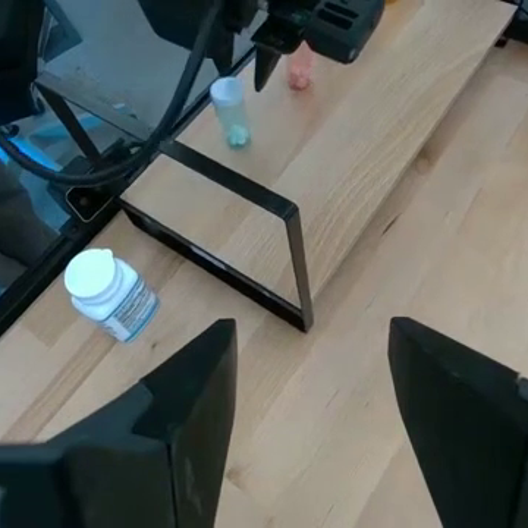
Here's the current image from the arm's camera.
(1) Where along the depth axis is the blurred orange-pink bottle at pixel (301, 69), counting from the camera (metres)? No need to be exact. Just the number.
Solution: 0.45
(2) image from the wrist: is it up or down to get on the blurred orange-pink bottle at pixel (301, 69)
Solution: up
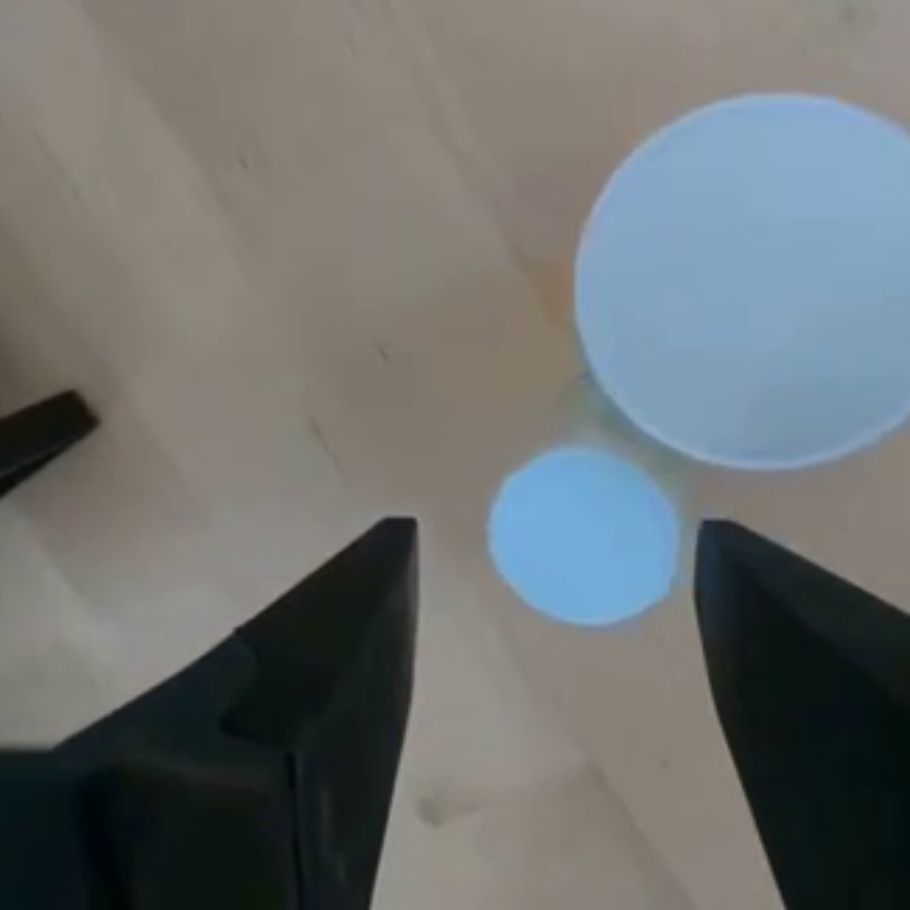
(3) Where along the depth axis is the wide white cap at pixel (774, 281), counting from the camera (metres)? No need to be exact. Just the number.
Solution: 0.11
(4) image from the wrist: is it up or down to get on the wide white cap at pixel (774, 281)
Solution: up
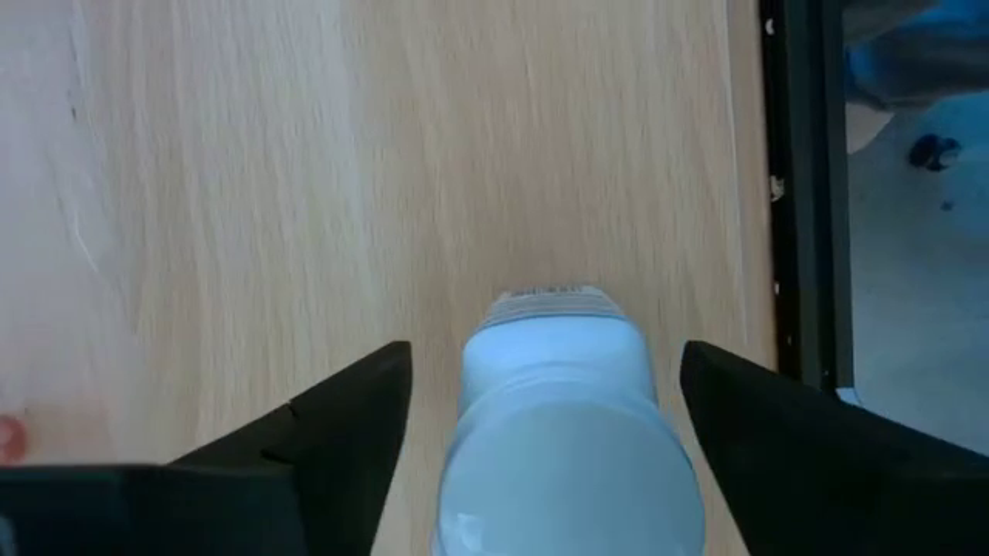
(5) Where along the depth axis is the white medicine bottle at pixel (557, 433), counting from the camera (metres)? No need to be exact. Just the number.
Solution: 0.07
